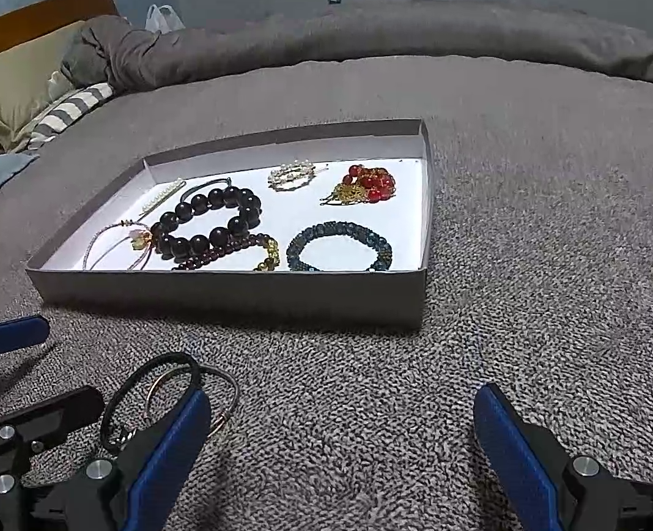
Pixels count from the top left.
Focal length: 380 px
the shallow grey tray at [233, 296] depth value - 18.0cm
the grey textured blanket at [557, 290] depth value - 16.7cm
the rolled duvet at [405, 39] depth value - 67.3cm
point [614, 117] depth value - 36.6cm
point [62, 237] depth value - 27.2cm
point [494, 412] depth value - 9.6cm
